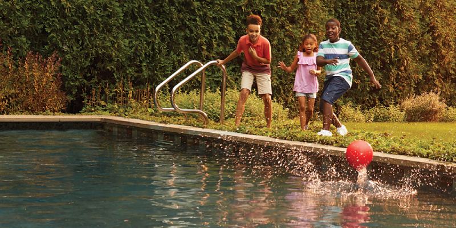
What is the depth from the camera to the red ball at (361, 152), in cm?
603.9
